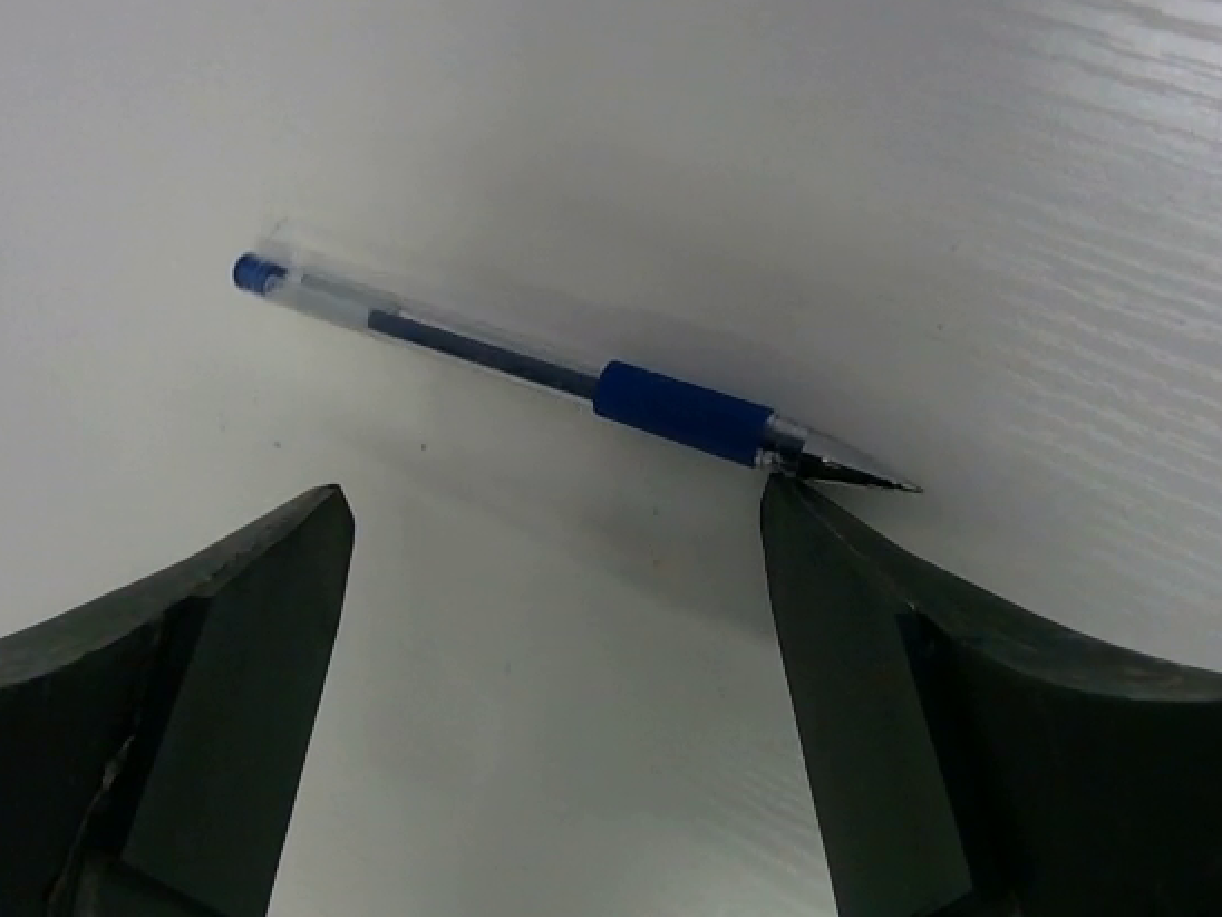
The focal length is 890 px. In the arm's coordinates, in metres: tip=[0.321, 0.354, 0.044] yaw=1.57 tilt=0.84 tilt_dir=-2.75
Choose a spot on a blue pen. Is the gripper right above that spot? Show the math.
Blue pen: pixel (743, 431)
Spot straight below the gripper: (591, 483)
Offset right in the picture ≈ 0.029 m
Offset up in the picture ≈ 0.012 m
Picture right, in the arm's axes = (cos(yaw), sin(yaw)) = (cos(1.57), sin(1.57)) = (0.001, 1.000)
Picture up, in the arm's axes = (-sin(yaw), cos(yaw)) = (-1.000, 0.001)
Move = offset right × picture right + offset up × picture up = 0.029 × (0.001, 1.000) + 0.012 × (-1.000, 0.001) = (-0.012, 0.029) m
New position = tip + move = (0.321, 0.354) + (-0.012, 0.029) = (0.309, 0.383) m
Length of the move = √((-0.012)² + 0.029²) = 0.031 m
Lined up (within 0.02 m)? 0.031 ≥ 0.02, so no
